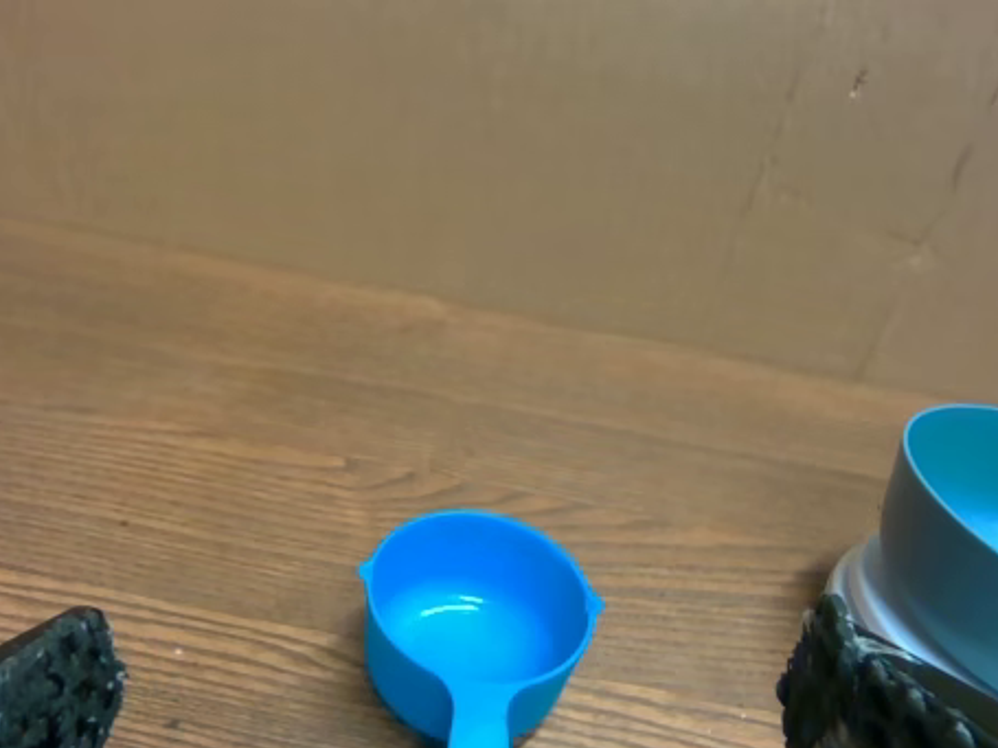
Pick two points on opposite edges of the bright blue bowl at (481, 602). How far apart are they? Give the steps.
Actual size: about 9.4 cm
Opposite edges: (410, 724), (521, 523)
Size in the image = sqrt((521 - 410)^2 + (724 - 523)^2) = 230 px
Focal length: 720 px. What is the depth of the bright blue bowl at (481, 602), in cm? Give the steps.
Distance from the camera = focal length * actual size / size in the image = 720 * 9.4 / 230 = 29.4 cm
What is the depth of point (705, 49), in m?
0.519
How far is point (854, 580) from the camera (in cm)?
33.6
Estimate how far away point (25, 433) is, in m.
0.381
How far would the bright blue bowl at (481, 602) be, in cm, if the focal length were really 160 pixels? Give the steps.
Distance from the camera = focal length * actual size / size in the image = 160 * 9.4 / 230 = 6.5 cm
